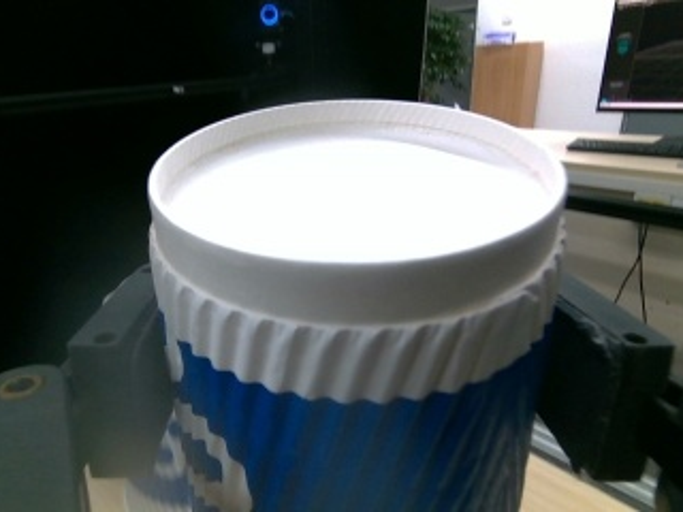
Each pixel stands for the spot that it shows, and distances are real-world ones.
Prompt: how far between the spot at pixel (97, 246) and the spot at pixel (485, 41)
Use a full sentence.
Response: In the real scene, the spot at pixel (97, 246) and the spot at pixel (485, 41) are separated by 174.8 inches, point to point.

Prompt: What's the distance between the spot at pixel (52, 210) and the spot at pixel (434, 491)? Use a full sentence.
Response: The straight-line distance between the spot at pixel (52, 210) and the spot at pixel (434, 491) is 52.1 inches.

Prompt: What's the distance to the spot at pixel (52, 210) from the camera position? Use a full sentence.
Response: In this image, the depth of the spot at pixel (52, 210) is roughly 44.8 inches.

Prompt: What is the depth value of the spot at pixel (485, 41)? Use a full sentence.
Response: The z-distance from the camera to the spot at pixel (485, 41) is 181.0 inches.

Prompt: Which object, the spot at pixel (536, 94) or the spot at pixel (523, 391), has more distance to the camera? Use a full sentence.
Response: Looking at the spot at pixel (536, 94) and the spot at pixel (523, 391), the one further back is the spot at pixel (536, 94).

